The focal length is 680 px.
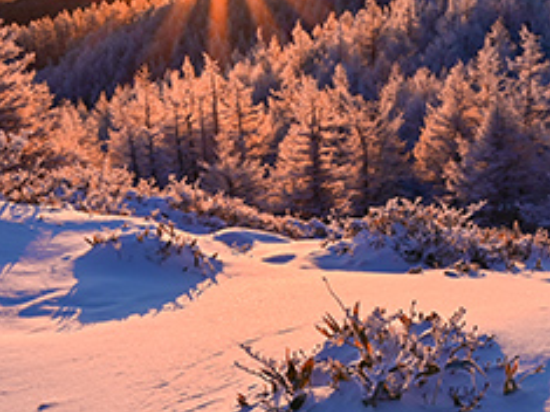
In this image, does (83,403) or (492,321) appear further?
(492,321)

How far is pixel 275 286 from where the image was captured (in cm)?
553

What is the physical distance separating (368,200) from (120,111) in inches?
655

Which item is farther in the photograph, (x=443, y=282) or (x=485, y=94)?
(x=485, y=94)

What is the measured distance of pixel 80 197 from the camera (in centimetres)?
1049

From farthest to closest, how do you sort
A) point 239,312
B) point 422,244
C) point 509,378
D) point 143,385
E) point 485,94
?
point 485,94
point 422,244
point 239,312
point 143,385
point 509,378

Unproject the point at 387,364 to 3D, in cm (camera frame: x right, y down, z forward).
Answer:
(47, 65, 278)

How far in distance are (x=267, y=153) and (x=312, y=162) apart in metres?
9.71

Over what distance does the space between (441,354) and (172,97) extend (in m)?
39.0

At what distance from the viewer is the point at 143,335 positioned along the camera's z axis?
419 centimetres

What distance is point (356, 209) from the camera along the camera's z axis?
3149 centimetres

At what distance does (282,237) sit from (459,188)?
2169 cm

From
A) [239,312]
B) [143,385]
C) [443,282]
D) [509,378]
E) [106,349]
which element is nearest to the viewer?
[509,378]

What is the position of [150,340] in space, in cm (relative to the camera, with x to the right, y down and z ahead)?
(-74, 81, 405)

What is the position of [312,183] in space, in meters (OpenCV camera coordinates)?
(1.76, -1.02, 31.45)

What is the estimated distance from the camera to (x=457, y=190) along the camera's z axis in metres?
29.8

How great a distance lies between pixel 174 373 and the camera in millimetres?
3414

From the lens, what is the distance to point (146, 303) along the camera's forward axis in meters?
5.36

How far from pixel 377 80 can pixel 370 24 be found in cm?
1285

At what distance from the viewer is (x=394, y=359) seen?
285 centimetres

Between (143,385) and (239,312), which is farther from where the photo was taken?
(239,312)

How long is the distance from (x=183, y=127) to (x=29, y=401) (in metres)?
37.5

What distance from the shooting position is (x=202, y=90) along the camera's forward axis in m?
42.0
